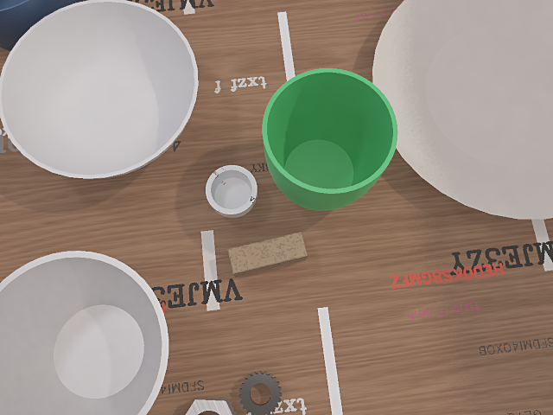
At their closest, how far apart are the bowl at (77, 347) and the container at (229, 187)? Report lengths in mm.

83

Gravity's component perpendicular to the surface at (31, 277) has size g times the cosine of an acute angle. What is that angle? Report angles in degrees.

75

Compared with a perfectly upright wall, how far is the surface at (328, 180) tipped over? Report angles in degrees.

90

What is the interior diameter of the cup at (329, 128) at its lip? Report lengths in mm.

85

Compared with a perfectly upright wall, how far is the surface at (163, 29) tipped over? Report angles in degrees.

21

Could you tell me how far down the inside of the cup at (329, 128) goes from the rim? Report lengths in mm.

88

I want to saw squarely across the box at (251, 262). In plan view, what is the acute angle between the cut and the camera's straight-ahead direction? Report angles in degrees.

14

